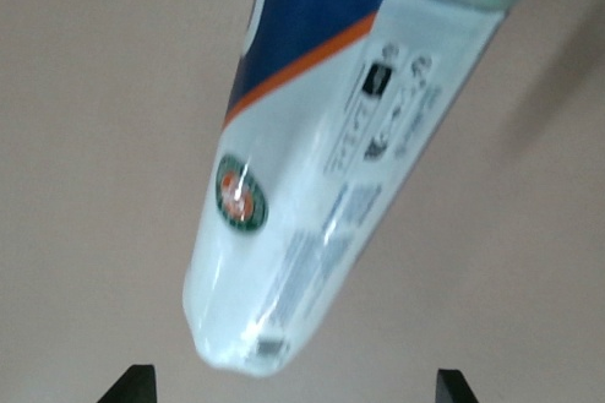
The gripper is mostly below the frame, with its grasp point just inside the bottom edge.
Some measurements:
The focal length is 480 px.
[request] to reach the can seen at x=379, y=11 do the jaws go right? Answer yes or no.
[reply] Yes
